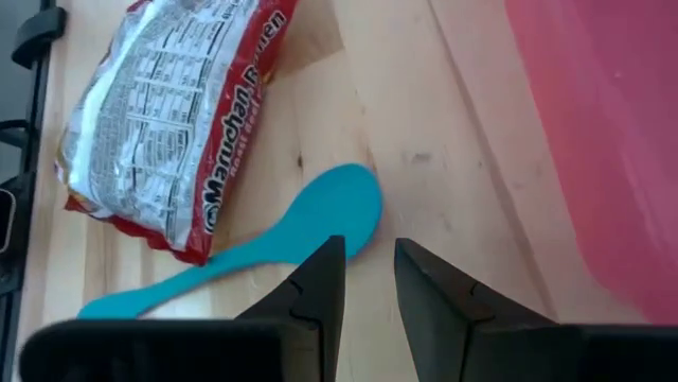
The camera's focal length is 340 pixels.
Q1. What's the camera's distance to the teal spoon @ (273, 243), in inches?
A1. approx. 6 inches

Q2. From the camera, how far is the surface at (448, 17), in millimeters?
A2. approx. 148 millimeters

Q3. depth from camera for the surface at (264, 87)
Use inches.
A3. approx. 7 inches

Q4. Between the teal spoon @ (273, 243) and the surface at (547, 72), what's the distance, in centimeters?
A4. approx. 13 centimeters

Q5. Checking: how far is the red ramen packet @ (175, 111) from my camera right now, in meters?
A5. approx. 0.14 meters

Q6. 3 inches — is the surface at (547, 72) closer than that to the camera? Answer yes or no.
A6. no

